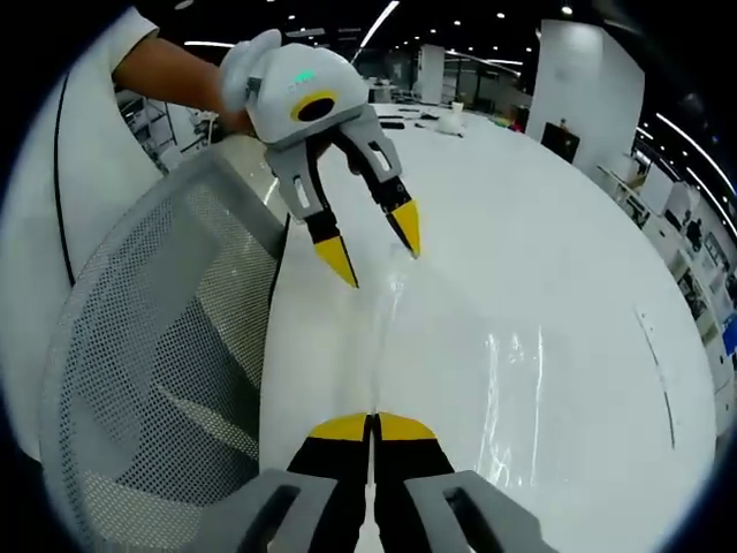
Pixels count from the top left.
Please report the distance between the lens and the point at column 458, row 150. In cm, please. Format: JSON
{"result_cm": 56.8}
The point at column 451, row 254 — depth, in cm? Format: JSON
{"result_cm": 29.2}
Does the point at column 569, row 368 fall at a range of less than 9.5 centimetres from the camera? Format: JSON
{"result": false}
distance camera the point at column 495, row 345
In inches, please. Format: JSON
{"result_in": 8.4}
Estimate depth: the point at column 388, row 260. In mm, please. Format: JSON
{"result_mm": 282}
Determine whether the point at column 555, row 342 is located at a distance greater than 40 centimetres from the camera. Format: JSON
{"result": false}
